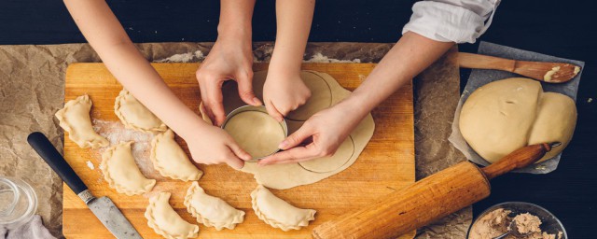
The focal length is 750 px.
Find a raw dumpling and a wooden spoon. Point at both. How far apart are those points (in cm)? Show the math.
Raw dumpling: pixel (279, 211), depth ≈ 106.1 cm
Wooden spoon: pixel (521, 67), depth ≈ 112.7 cm
Gap in the image plane ≈ 42.0 cm
Depth gap = 112.7 − 106.1 = 6.6 cm
Straight-line distance = √(gap in the image plane² + depth gap²) = √(42.0² + 6.6²) = 42.5 cm
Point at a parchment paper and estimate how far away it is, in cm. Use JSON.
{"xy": [502, 75], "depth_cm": 114.1}
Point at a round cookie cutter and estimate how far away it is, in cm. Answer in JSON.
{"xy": [257, 110], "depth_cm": 107.5}
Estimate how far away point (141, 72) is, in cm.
102.0
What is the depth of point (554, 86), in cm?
113.9
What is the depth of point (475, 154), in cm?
111.9
